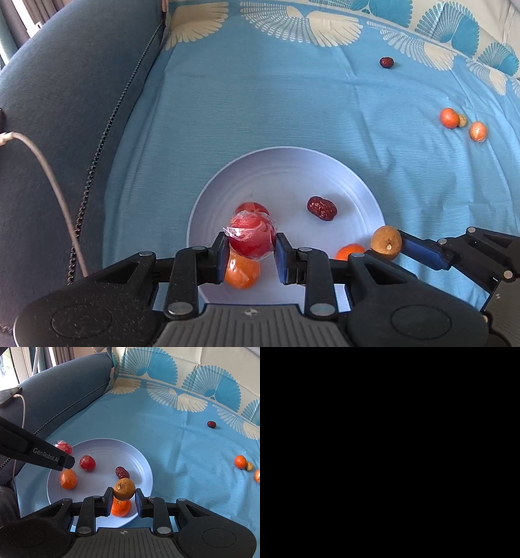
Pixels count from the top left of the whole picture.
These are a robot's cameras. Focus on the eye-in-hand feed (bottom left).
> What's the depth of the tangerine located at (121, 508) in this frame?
19 cm
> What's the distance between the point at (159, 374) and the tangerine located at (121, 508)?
53 cm
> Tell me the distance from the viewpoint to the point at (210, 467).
28 cm
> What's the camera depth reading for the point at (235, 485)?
24 cm
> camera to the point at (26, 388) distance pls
25 cm
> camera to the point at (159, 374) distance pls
50 cm
